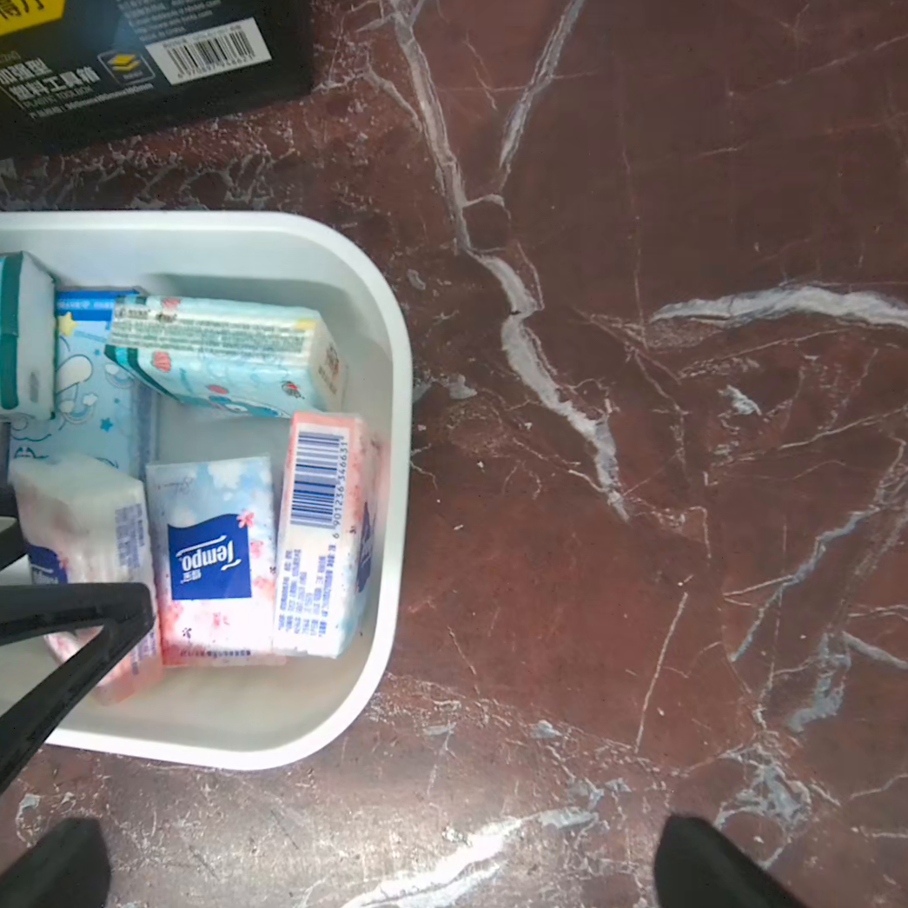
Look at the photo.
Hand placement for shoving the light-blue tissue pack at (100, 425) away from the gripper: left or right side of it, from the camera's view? right
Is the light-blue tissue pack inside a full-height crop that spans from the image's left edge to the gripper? yes
